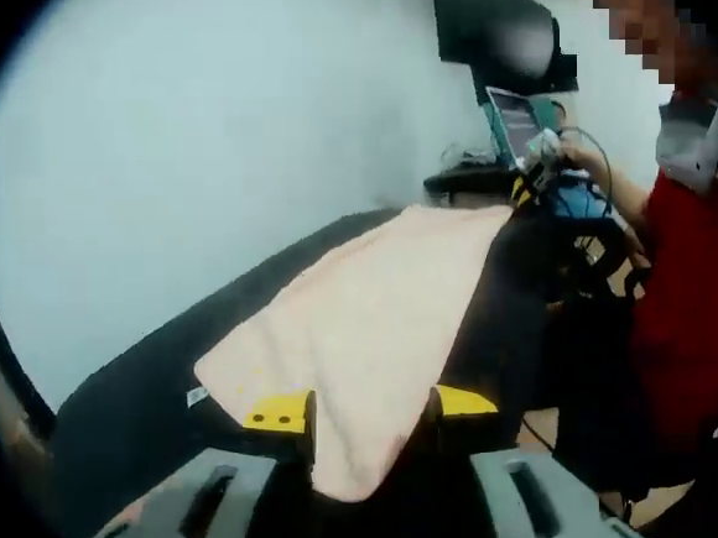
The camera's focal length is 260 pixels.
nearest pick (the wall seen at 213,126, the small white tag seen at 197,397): The small white tag.
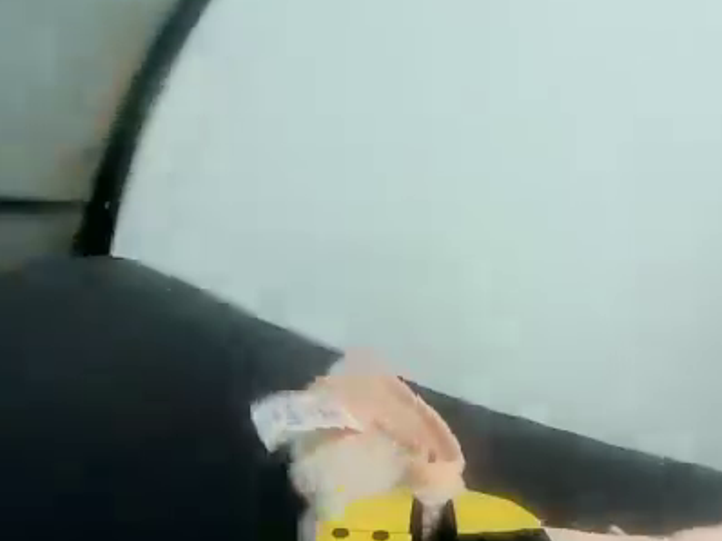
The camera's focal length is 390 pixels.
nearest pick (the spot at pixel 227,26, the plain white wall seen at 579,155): The plain white wall seen at 579,155.
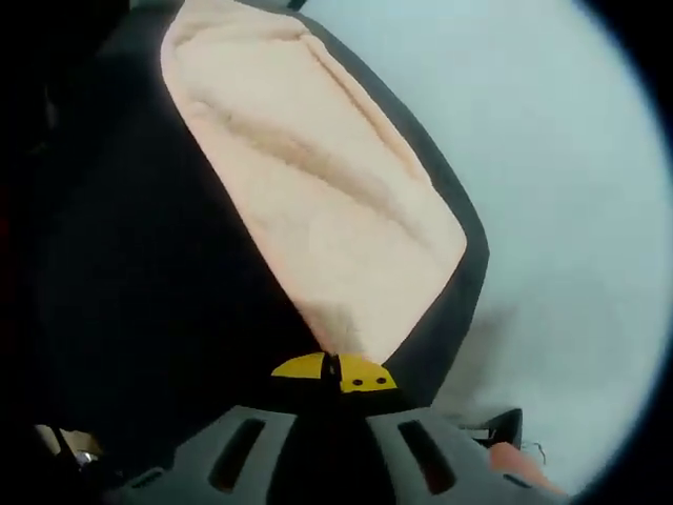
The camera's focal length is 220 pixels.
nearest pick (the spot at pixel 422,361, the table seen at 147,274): The table seen at 147,274.
